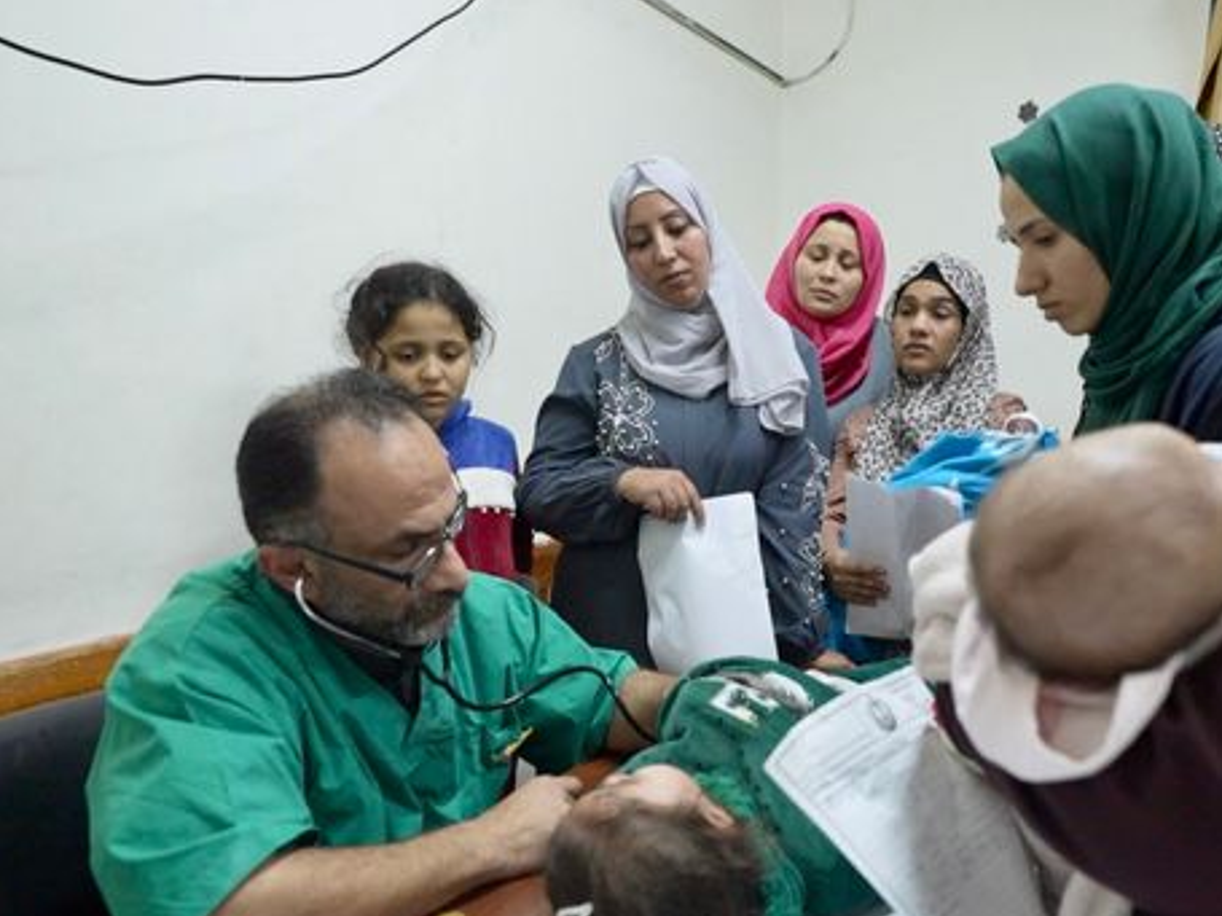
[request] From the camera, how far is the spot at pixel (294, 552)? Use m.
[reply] 1.2 metres
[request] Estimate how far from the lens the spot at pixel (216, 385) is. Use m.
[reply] 1.8 metres
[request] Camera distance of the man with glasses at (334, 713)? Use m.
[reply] 1.2 metres
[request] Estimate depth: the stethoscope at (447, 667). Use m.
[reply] 1.4 metres
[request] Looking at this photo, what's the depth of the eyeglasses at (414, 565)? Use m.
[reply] 1.2 metres
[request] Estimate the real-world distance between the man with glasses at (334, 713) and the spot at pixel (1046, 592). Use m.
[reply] 0.8 metres
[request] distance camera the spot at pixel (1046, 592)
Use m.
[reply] 0.6 metres
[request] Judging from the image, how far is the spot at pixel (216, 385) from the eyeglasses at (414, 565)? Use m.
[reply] 0.8 metres
